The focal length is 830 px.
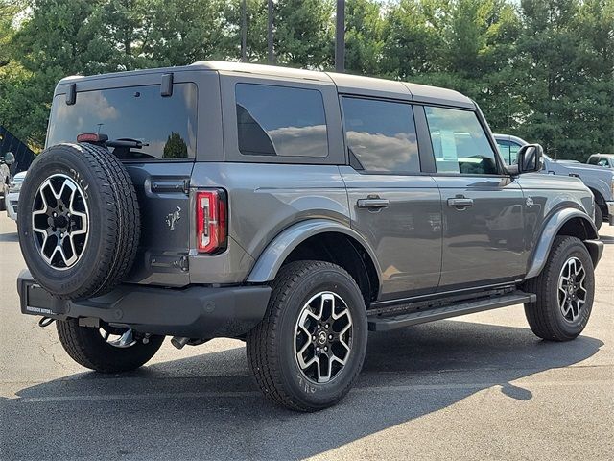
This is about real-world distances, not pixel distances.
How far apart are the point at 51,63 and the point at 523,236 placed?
32.9 metres

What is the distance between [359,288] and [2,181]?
1553cm

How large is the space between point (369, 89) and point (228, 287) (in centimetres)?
185

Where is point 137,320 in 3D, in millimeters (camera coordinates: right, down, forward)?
(-903, 479, 4453)

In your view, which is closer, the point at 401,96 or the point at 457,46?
the point at 401,96

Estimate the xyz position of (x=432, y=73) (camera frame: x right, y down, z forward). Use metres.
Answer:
(5.56, -6.96, 37.06)

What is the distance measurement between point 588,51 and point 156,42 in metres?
18.8

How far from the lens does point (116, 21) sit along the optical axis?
36.2 m

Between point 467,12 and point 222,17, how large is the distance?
10.9 m

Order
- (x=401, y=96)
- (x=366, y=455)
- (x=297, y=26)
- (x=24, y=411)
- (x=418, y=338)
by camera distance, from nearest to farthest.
(x=366, y=455) → (x=24, y=411) → (x=401, y=96) → (x=418, y=338) → (x=297, y=26)

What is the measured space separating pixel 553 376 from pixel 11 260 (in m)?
8.22

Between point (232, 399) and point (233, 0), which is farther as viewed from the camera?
point (233, 0)

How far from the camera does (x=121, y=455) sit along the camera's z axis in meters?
4.02

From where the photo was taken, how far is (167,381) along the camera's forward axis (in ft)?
18.1

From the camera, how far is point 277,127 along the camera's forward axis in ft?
15.9

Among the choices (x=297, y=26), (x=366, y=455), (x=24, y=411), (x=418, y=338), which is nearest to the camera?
(x=366, y=455)

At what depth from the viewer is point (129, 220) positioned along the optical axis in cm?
433

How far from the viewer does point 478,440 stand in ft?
13.9

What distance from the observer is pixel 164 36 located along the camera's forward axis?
117 ft

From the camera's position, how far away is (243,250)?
4.43 metres

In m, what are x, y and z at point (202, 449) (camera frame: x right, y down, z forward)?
(-0.51, 1.08, 4.10)

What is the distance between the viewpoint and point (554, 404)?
4.90 metres
